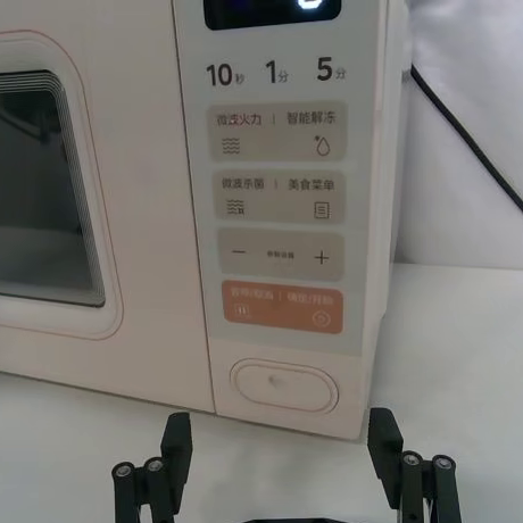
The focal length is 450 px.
the button seen at <285, 385> maximum length (mm) = 56
depth at the button seen at <285, 385> (mm) = 226
